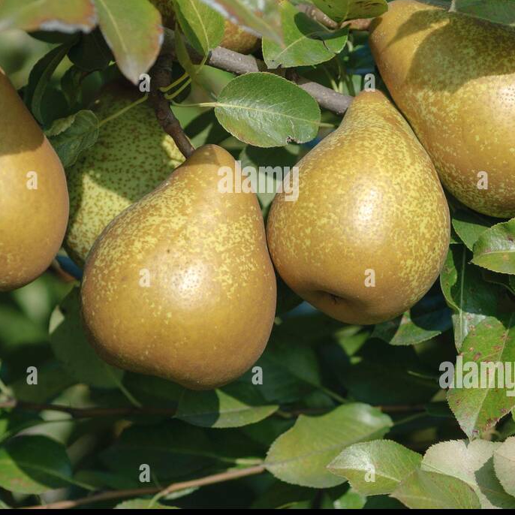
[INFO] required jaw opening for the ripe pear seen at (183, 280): 71 mm
